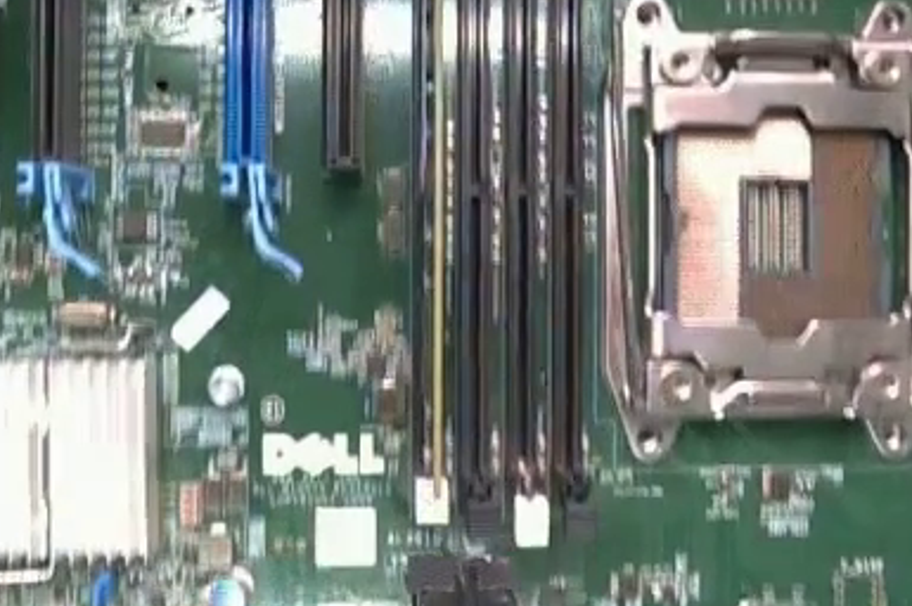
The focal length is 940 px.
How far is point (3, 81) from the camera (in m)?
0.20
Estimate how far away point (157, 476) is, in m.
0.20
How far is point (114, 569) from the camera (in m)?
0.20
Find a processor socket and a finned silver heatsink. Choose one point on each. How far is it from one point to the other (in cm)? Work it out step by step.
Processor socket: at (780, 223), depth ≈ 20.7 cm
Finned silver heatsink: at (39, 460), depth ≈ 19.2 cm
Offset in the image plane ≈ 16.7 cm
Depth offset = 20.7 − 19.2 = 1.5 cm
Total distance = √(offset in the image plane² + depth offset²) = √(16.7² + 1.5²) = 16.8 cm
